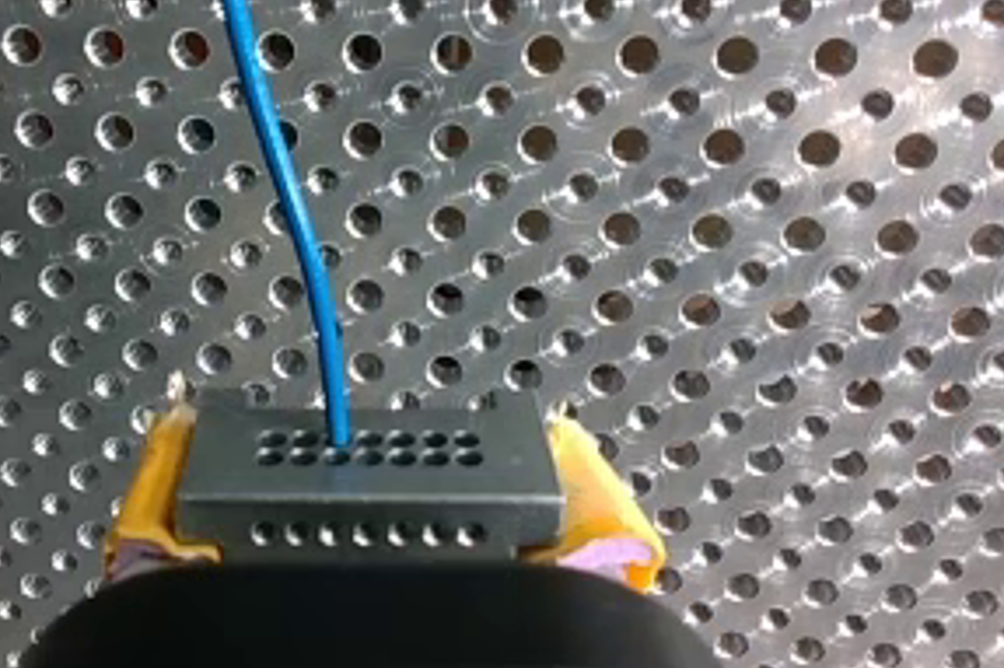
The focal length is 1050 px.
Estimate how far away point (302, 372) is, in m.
0.275
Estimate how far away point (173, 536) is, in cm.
11.3
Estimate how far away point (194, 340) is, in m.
0.274
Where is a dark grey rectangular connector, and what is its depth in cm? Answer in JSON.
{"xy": [439, 491], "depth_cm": 10.8}
